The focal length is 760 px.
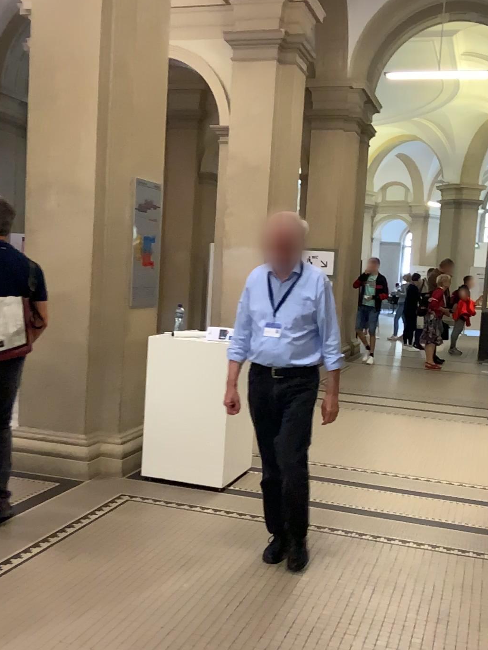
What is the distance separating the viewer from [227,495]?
4.90m

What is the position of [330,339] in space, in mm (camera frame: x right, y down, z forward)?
(446, 74, 3886)

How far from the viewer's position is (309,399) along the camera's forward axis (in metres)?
3.78

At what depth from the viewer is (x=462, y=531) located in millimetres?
4470

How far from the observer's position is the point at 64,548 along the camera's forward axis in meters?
3.91

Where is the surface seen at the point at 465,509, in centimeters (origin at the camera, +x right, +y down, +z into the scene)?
(141, 117, 477)

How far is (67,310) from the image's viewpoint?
197 inches

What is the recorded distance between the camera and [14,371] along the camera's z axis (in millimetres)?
4084

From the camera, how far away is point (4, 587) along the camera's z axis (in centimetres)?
342

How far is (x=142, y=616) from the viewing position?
3.19 metres

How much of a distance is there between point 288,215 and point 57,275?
1.90 m

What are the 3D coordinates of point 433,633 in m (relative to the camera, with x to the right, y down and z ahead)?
(0.79, 1.29, 3.15)

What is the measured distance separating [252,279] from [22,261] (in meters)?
1.23

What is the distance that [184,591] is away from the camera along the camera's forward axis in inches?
136
